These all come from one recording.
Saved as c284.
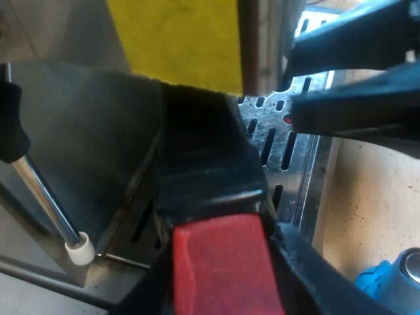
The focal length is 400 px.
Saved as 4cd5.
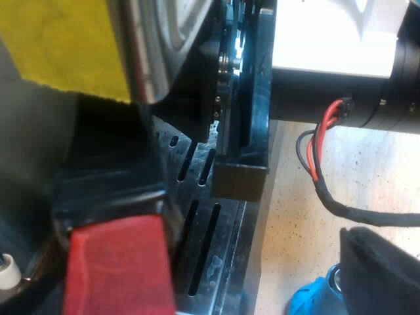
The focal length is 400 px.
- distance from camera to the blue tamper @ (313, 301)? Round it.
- Around 26cm.
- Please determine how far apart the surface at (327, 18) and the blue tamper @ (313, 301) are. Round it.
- It's about 17cm.
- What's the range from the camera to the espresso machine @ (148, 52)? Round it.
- Approximately 8cm.
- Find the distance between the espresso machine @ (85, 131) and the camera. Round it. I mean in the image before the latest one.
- Close to 22cm.
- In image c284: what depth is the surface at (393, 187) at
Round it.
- Looks like 32cm.
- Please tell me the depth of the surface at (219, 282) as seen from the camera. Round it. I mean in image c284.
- I'd estimate 8cm.
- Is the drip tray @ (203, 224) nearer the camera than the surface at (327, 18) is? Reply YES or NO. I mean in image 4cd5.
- NO.
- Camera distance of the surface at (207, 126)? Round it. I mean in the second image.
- About 18cm.
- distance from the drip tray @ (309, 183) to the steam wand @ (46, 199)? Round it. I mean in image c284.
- 16cm or so.
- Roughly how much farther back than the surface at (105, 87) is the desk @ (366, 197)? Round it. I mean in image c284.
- That's about 8cm.
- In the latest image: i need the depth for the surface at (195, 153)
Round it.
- That's 30cm.
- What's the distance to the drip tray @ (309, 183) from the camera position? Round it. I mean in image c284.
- 27cm.
